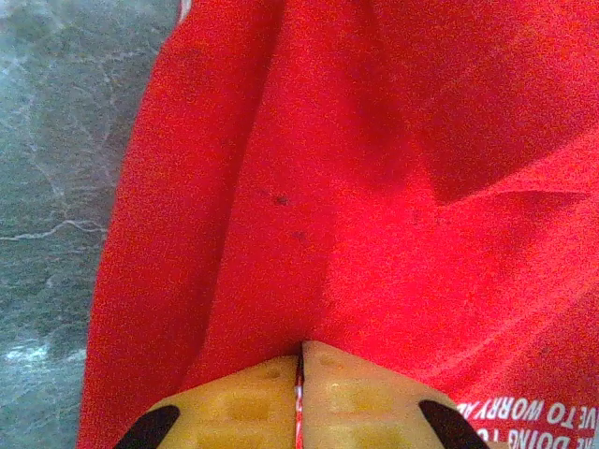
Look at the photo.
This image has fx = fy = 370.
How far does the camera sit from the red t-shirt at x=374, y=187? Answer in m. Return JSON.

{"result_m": 0.092}

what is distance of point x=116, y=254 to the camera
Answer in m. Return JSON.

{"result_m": 0.078}

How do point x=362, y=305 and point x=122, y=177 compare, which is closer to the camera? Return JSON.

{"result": "point x=122, y=177"}

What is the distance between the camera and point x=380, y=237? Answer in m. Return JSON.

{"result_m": 0.096}

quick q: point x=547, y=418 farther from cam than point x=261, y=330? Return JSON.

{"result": true}

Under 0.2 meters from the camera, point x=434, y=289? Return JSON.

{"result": true}

